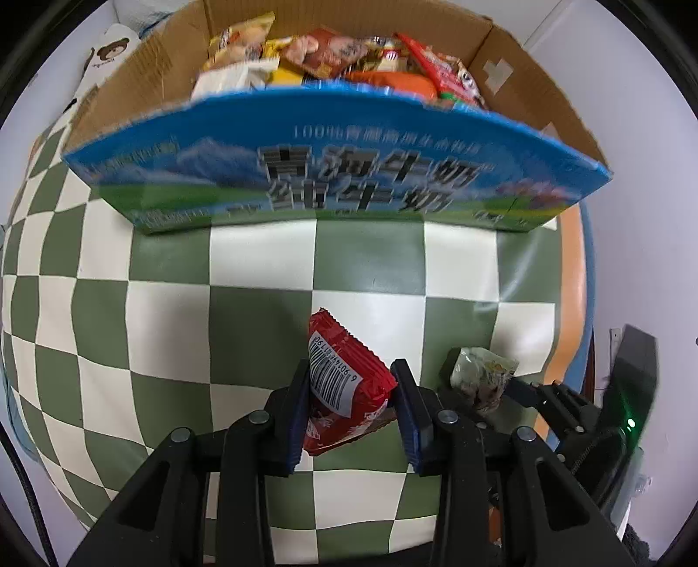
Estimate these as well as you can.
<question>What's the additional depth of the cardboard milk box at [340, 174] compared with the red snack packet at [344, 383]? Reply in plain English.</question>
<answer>Around 25 mm, I think.</answer>
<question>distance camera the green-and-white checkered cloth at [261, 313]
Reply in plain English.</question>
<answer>I'd estimate 178 mm.</answer>
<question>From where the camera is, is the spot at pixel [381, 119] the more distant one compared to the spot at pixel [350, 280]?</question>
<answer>No.</answer>
